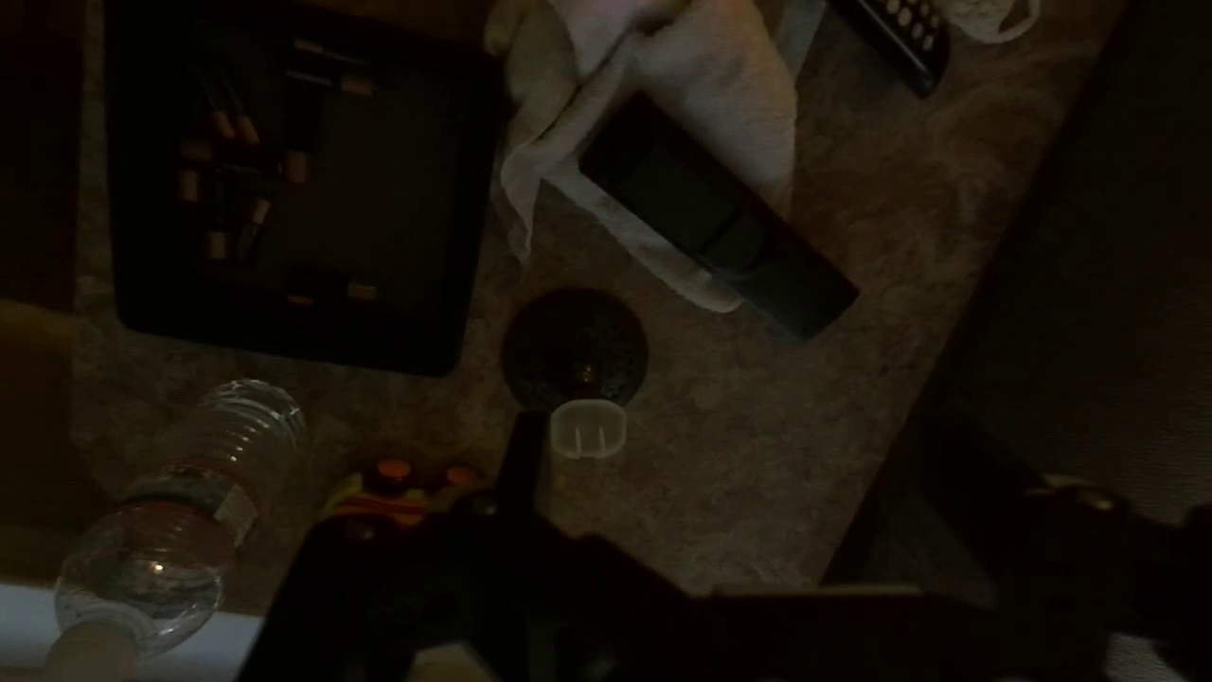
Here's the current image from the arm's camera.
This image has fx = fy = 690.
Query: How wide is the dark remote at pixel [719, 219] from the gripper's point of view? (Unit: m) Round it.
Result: 0.05
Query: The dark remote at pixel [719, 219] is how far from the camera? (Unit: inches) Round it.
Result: 15
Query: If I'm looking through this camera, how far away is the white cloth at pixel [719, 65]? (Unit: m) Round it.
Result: 0.32
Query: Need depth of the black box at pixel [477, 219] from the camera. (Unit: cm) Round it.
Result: 36
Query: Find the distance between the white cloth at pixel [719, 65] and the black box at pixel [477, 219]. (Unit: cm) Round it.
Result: 14
